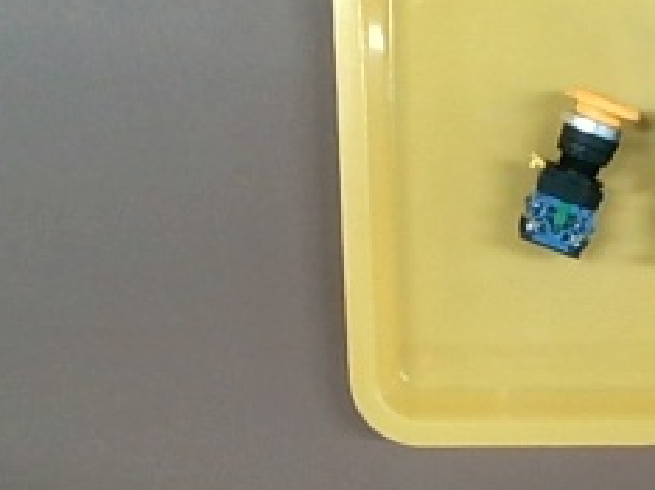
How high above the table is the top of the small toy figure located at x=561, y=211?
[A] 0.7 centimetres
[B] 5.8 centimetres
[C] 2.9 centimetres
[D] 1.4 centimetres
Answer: C
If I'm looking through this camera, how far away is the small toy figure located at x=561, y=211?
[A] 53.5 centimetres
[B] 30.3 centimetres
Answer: A
